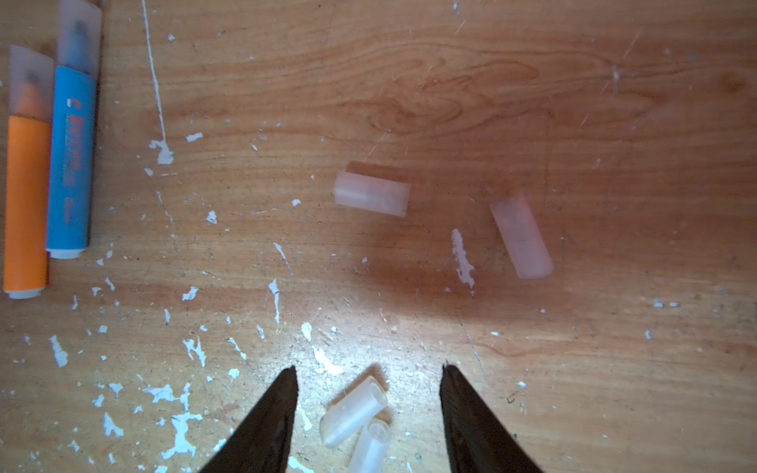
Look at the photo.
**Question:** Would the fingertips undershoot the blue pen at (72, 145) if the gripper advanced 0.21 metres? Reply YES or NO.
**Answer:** NO

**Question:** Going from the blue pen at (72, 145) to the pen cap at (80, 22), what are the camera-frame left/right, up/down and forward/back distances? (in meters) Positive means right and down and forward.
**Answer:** [0.007, -0.062, -0.002]

